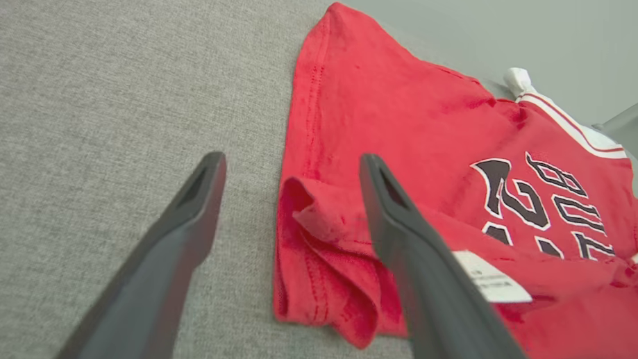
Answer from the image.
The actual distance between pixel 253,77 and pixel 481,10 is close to 688 mm.
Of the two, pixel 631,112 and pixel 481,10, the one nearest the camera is pixel 481,10.
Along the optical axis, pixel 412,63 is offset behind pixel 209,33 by 89 mm.
